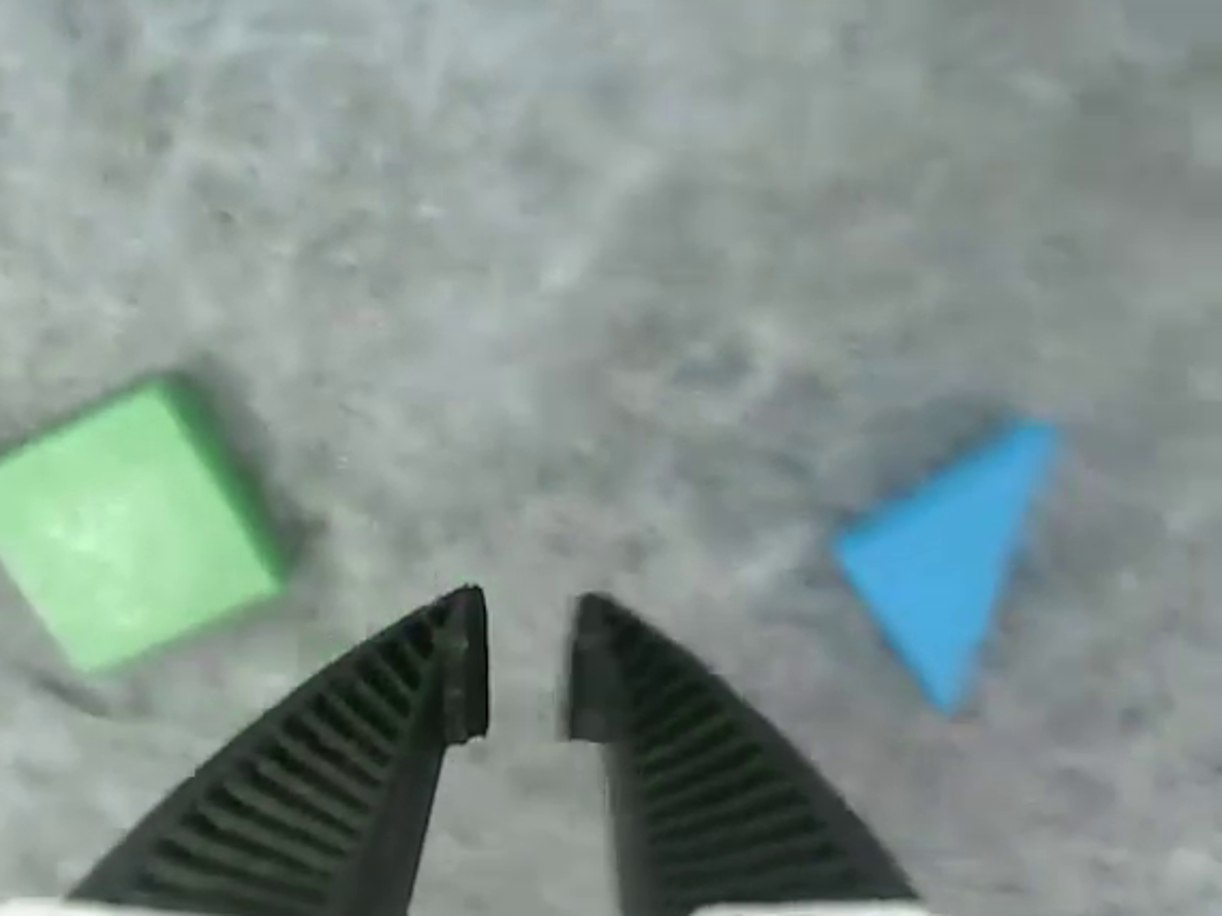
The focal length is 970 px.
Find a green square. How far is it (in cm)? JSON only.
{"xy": [120, 516], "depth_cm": 14.6}
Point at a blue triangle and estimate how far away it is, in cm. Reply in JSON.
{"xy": [944, 557], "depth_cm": 14.7}
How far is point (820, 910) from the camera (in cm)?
7.7
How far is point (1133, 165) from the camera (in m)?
0.141
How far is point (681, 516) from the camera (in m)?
0.155
